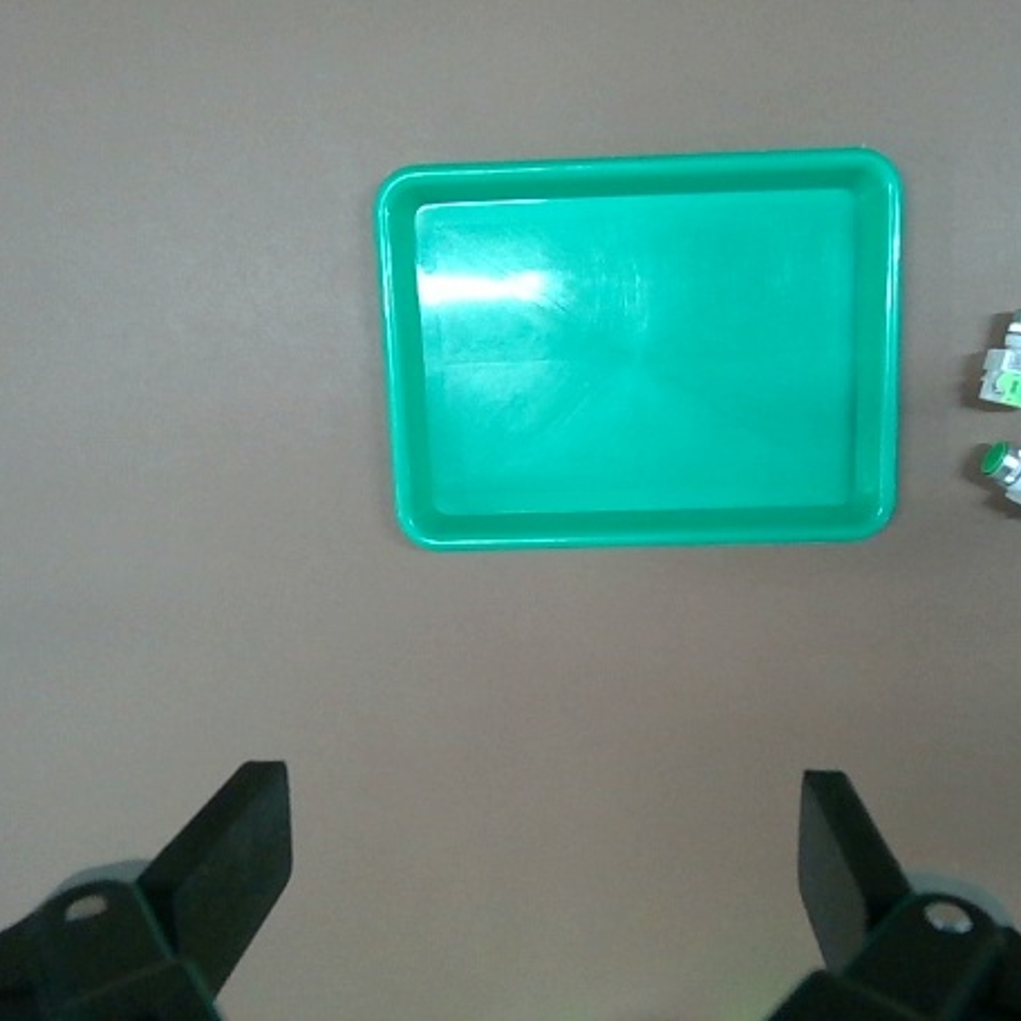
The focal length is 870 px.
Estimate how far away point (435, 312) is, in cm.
59.1
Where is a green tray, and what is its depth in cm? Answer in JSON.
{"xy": [639, 173], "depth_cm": 55.0}
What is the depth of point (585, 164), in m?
0.549
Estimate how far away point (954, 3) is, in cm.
54.7
